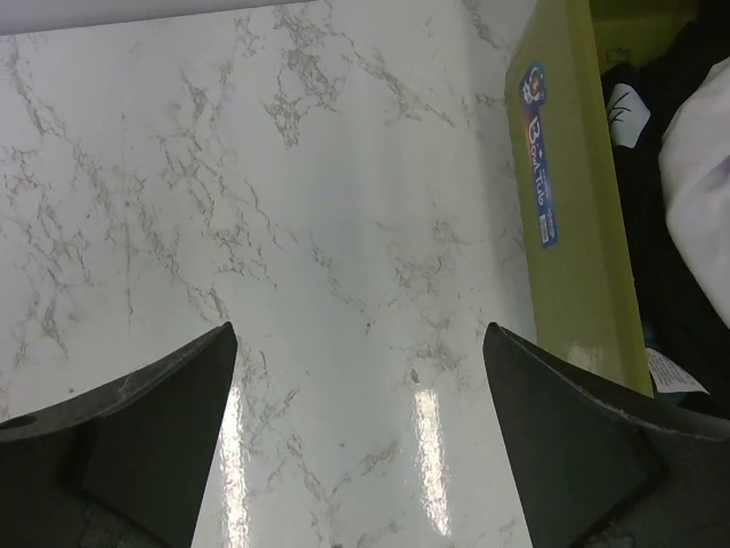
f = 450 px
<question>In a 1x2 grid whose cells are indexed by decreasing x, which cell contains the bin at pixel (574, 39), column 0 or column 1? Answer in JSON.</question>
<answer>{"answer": "column 0"}</answer>
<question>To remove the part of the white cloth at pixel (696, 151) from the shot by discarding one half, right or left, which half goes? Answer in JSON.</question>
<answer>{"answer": "right"}</answer>
